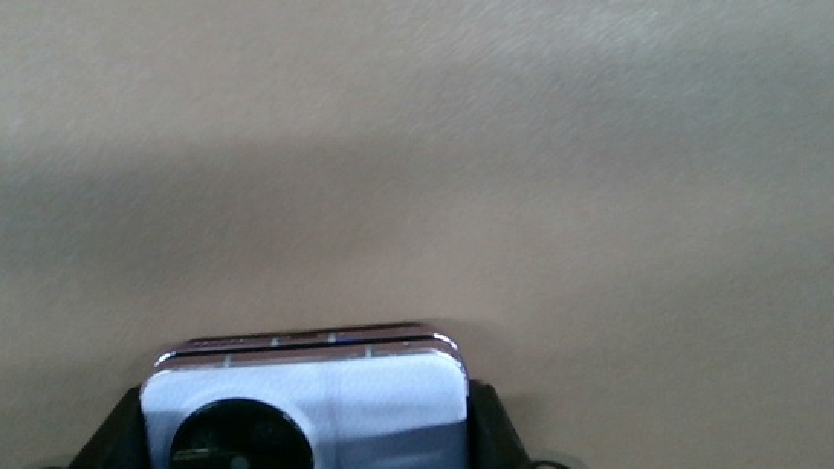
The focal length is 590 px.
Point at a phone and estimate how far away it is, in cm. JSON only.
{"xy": [320, 437], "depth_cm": 13.3}
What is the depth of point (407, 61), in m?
0.137
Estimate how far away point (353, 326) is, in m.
0.146
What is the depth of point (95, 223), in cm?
14.0
